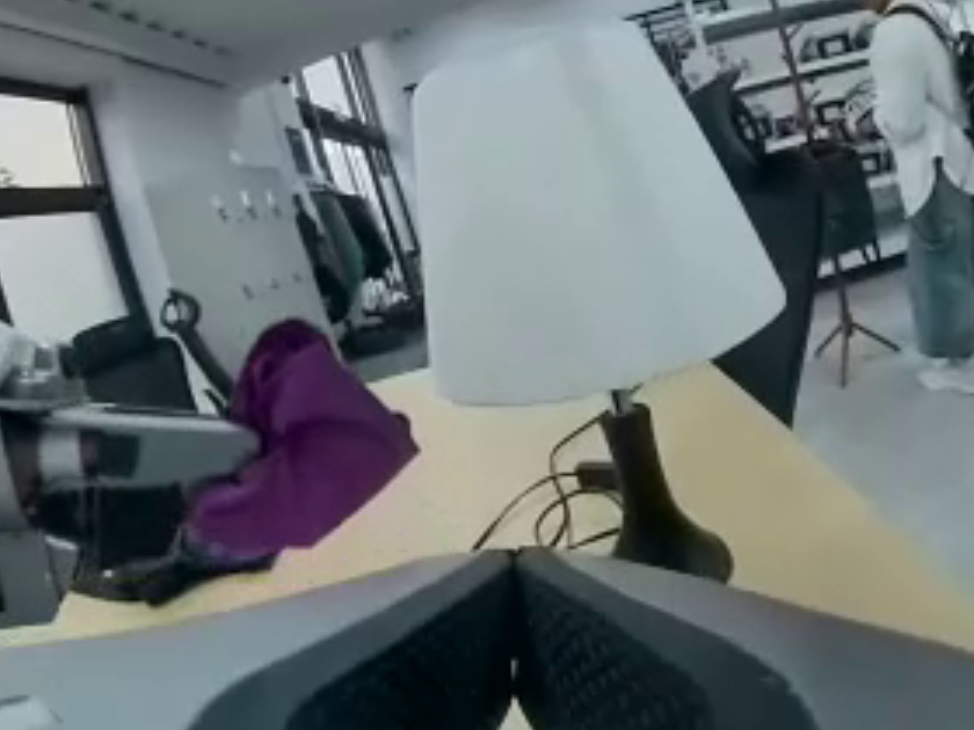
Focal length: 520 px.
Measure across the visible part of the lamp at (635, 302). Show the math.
Real span ≈ 17.5 cm
Opposite edges: (428, 320), (782, 290)
Span in the image = √((782 − 428)² + (320 − 290)²) = 355 px
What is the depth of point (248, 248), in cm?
298.8
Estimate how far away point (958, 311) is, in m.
1.55
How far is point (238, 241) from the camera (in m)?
2.90
